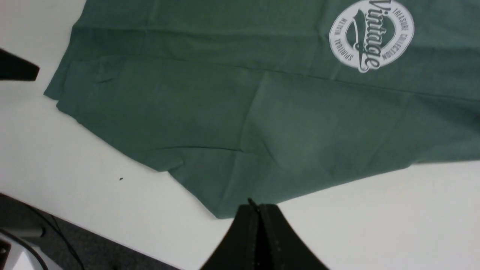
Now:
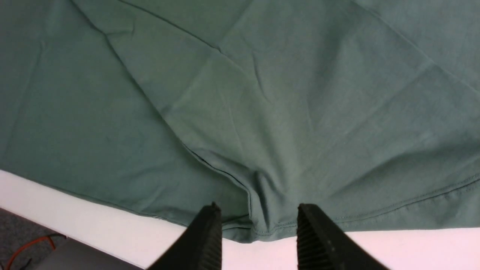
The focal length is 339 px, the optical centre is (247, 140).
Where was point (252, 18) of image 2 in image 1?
[294, 82]
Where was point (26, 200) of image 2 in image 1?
[146, 243]
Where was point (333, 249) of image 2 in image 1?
on the gripper
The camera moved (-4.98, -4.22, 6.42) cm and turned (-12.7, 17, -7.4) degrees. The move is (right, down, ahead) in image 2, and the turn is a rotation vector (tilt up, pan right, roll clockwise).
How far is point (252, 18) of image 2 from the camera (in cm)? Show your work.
Same point in image 1: (294, 82)
Lens distortion: small
With the camera's turn undone = (294, 82) rotated by (12.7, -17, 7.4) degrees = (205, 0)
Parallax in x = 205 - 252 = -47 px
Pixels from centre = 205 - 247 = -42 px
Depth = (focal length * move right - pixels from centre * move ahead) / parallax = (339 * (-4.98) - (-42) * 6.42) / (-47) = (-1688.22 - (-269.64)) / (-47) = -1418.58 / (-47) = 30.2 cm
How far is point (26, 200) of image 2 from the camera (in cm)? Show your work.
Same point in image 1: (146, 243)
Lens distortion: small
With the camera's turn undone = (146, 243) rotated by (12.7, -17, 7.4) degrees = (19, 152)
Parallax in y = 152 - 200 = -48 px
Pixels from centre = 152 - 140 = 12 px
Depth = (focal length * move down - pixels from centre * move ahead) / parallax = (339 * (-4.22) - 12 * 6.42) / (-48) = (-1430.58 - 77.04) / (-48) = -1507.62 / (-48) = 31.4 cm
